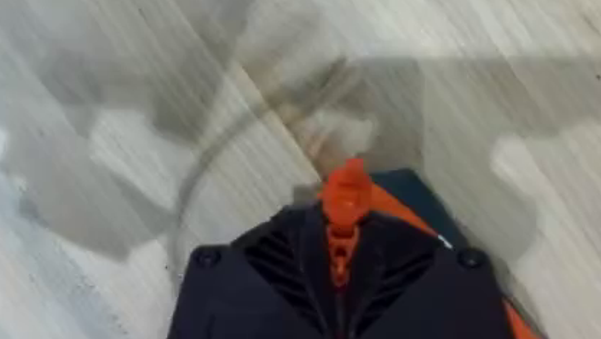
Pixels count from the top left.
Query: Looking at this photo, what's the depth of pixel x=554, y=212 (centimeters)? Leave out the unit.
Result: 25.0
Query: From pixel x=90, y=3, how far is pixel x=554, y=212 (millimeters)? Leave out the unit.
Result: 252
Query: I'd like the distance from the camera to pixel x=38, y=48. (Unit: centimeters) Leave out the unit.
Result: 28.0
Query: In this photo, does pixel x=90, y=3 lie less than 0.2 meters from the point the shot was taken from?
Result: no
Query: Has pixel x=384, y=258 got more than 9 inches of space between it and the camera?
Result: no
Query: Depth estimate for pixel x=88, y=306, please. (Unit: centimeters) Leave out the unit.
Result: 29.4
